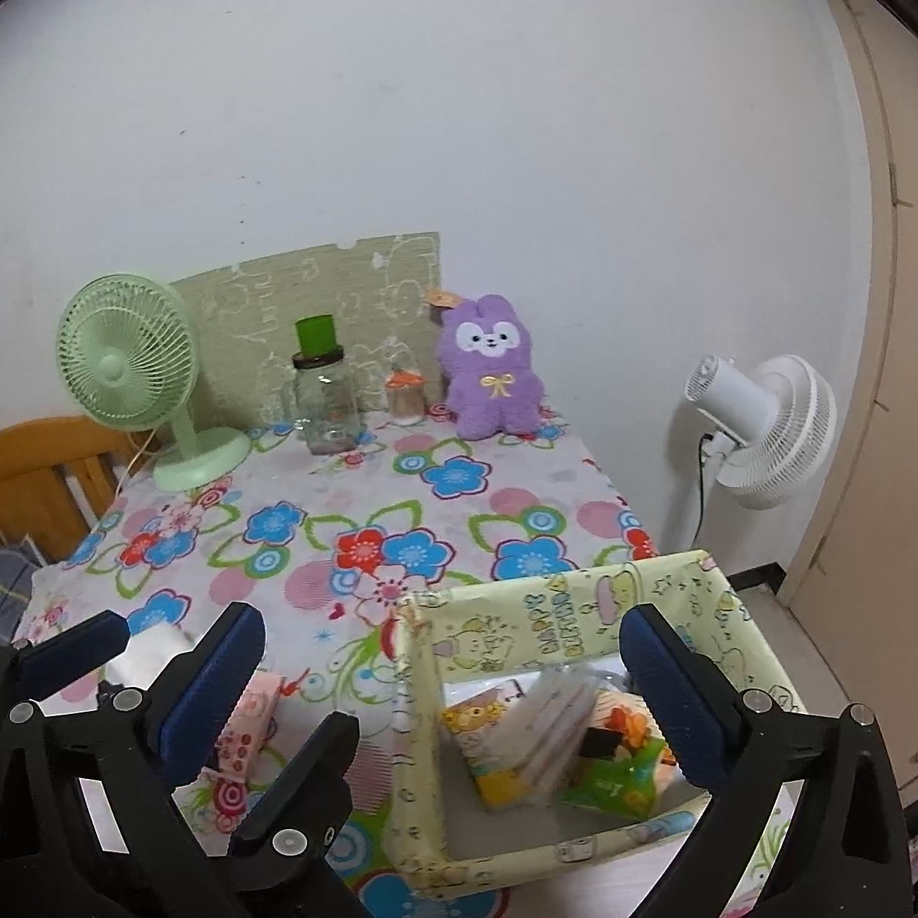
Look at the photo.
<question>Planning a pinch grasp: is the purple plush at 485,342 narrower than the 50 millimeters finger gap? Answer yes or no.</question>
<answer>No</answer>
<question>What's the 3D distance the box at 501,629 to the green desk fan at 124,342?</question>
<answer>500 millimeters</answer>
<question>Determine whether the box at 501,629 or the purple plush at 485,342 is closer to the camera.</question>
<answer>The box</answer>
